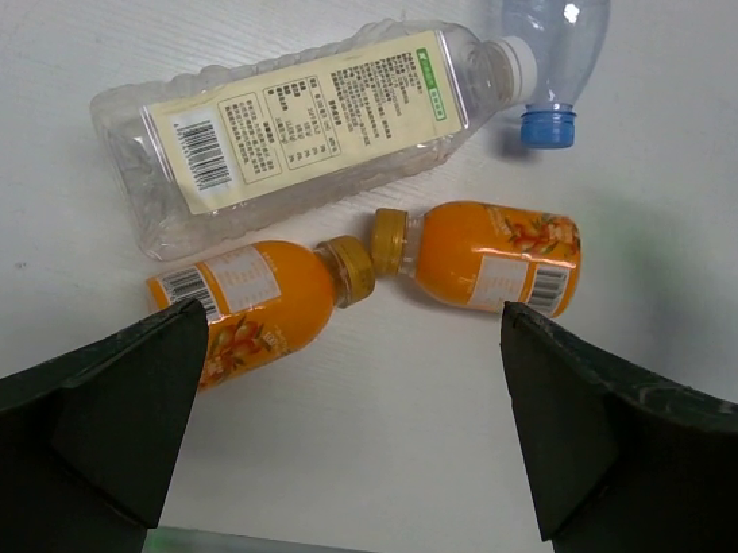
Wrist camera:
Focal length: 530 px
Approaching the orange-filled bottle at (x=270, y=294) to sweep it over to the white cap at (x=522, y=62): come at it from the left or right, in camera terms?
left
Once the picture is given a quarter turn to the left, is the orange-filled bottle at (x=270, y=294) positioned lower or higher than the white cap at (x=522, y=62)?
lower
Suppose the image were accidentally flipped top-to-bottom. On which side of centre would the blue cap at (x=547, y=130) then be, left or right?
right
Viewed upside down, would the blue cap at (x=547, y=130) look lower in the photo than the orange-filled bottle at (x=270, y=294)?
yes
